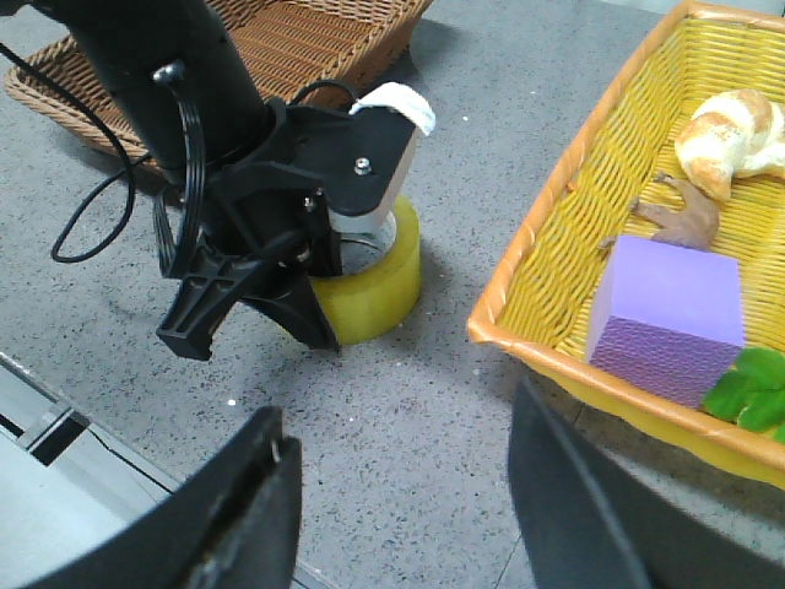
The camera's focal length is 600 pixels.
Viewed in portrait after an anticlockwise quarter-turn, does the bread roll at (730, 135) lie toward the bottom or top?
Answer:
top
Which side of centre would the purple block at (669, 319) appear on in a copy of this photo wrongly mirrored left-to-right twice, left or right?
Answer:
right
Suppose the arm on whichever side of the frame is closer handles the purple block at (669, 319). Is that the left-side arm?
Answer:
no
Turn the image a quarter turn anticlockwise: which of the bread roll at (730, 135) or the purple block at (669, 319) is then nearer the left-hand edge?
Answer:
the bread roll
